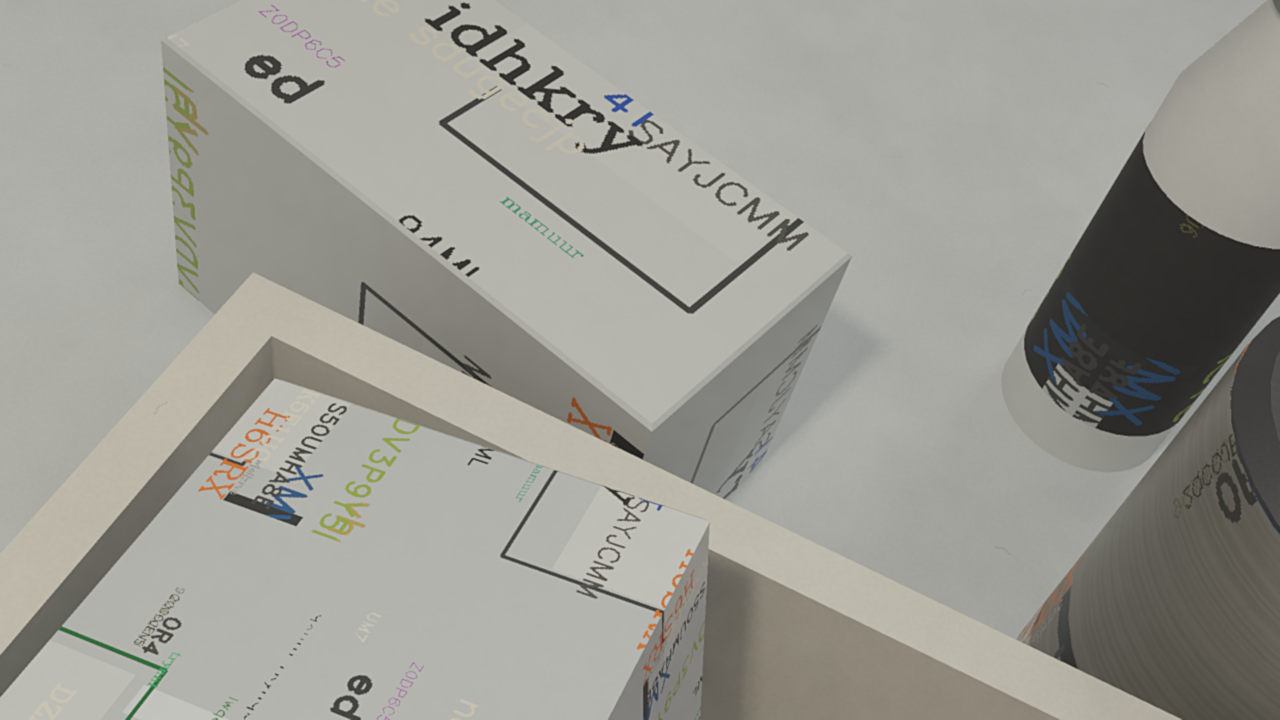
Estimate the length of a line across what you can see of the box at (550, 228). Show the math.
Physical span ~ 13.9 cm
Edges: (164, 88), (820, 326)
Span in the image = sqrt((820 - 164)**2 + (326 - 88)**2) = 698 px
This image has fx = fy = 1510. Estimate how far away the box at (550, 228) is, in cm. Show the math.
Depth = focal length * physical span / span in the image = 1510 * 13.9 / 698 = 30.1 cm
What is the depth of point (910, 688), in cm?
24.4
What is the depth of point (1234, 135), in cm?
29.2
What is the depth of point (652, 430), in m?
0.256
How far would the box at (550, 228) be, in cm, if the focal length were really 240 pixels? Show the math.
Depth = focal length * physical span / span in the image = 240 * 13.9 / 698 = 4.8 cm
